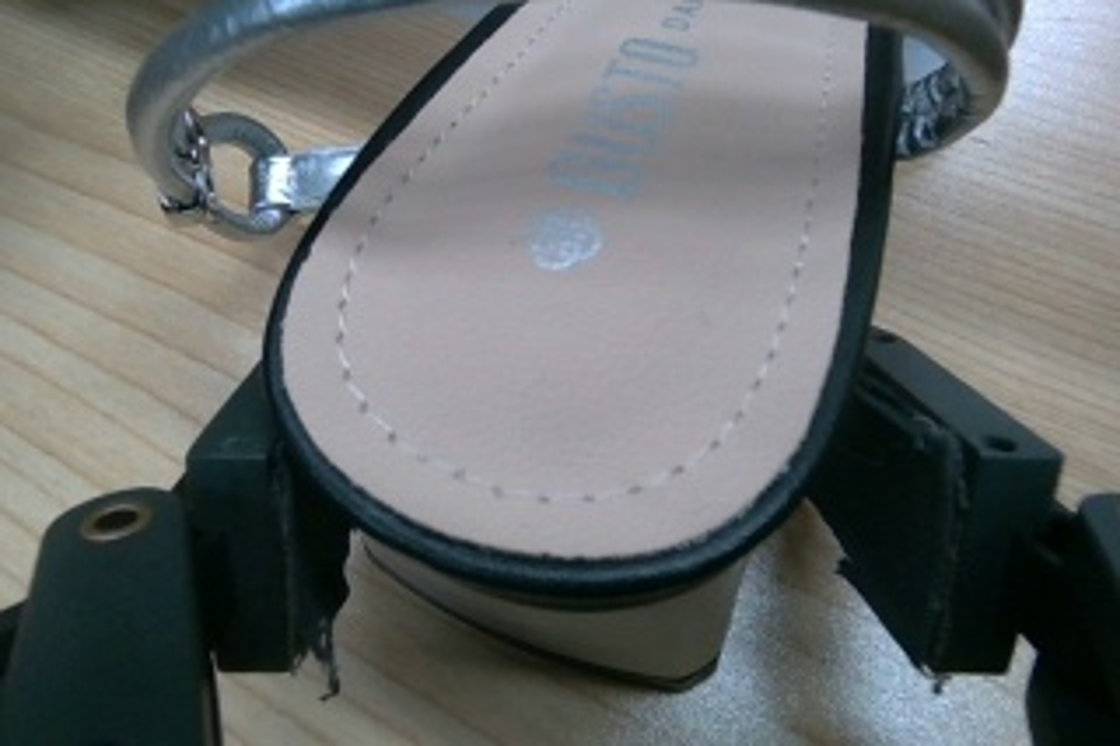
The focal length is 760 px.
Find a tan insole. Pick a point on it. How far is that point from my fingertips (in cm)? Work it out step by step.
Where the fingertips would meet: pixel (576, 368), depth ≈ 11.2 cm
Tan insole: pixel (565, 302), depth ≈ 7.0 cm
Ahead = object depth - fingertip depth = 7.0 - 11.2 = -4.2 cm
Right of the fingertips ≈ -0.4 cm
Down from the fingertips ≈ -0.8 cm
Straight-line distance = √(ahead² + right² + down²) = √((-4.2)² + (-0.4)² + (-0.8)²) = 4.3 cm
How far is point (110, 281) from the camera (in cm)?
13.7
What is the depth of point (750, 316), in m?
0.066
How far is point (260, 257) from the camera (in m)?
0.136
